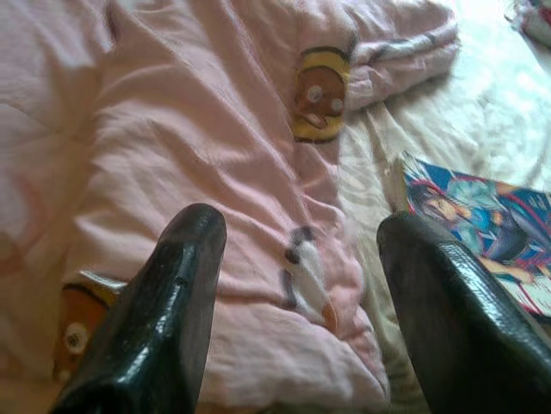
The spot at (280, 70) vs the spot at (227, 359): is the first one nearer the camera? Format: JSON
Answer: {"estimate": false}
So how far away from us is the spot at (42, 156) in this picture in cm? Format: JSON
Answer: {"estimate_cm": 23.3}
What distance is the spot at (266, 315) from the camera at in cm? Format: JSON
Answer: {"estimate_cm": 18.2}
For the log: distance between the spot at (446, 100) and the spot at (428, 154) in cm? Format: JSON
Answer: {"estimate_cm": 15.1}
Give the depth of the spot at (446, 100) relative to the camera. Measure in cm. Format: JSON
Answer: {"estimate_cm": 49.4}
hey which is further back, the spot at (355, 379) or the spot at (428, 154)
Format: JSON
Answer: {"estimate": "spot at (428, 154)"}
